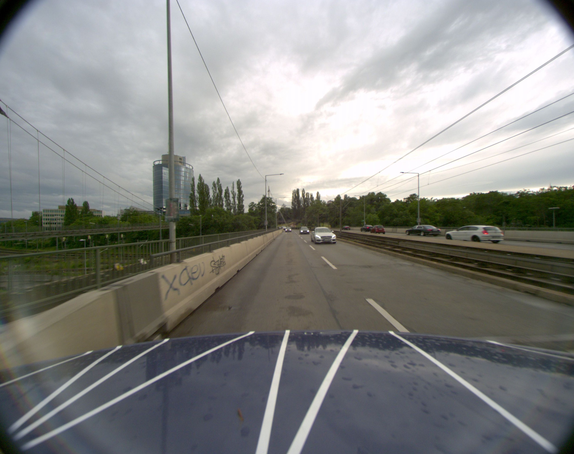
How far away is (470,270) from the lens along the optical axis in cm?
838

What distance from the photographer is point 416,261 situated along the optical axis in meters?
9.64

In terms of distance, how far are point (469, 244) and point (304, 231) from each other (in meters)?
25.9

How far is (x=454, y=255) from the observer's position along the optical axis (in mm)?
10420

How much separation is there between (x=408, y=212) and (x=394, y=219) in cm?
492

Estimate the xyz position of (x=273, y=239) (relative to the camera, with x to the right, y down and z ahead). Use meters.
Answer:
(-1.63, 1.12, 22.50)

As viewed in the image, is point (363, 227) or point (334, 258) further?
point (363, 227)

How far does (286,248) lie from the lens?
52.7 ft

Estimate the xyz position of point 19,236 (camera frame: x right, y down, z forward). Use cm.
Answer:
(-5396, 145, 4051)

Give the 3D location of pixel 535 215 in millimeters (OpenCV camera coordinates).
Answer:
(84149, -4576, 68680)

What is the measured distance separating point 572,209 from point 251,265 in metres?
110

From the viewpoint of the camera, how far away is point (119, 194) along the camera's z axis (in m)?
53.5

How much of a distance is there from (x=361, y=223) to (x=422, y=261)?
64.5 metres

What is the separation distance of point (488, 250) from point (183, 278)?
18.0m

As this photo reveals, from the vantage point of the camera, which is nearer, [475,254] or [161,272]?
[161,272]

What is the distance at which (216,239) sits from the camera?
11.3 m

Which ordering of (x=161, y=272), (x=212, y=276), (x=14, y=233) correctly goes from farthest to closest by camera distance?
(x=14, y=233) → (x=161, y=272) → (x=212, y=276)

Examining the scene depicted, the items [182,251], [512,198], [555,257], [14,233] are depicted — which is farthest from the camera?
[512,198]

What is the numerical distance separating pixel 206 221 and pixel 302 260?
241ft

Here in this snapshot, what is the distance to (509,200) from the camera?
71912 mm

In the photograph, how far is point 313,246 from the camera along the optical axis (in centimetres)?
1739

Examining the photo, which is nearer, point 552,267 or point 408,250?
point 552,267

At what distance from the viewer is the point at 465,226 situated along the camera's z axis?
6623 centimetres
